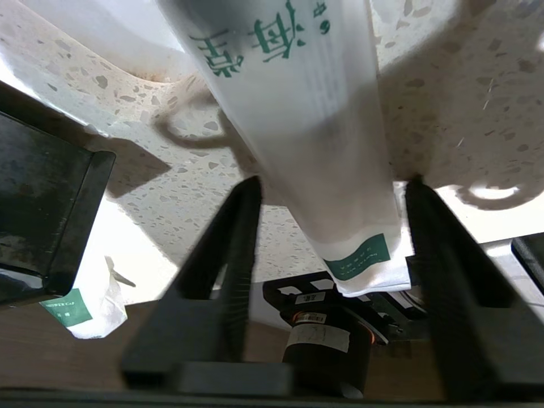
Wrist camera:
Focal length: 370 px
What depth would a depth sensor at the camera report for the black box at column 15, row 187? 10.3 centimeters
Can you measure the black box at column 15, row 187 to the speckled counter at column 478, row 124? 12.4 centimeters
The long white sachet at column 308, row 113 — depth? 7.9 centimeters
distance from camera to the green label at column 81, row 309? 24.0 centimeters
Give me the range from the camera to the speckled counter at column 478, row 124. 9.4 centimeters
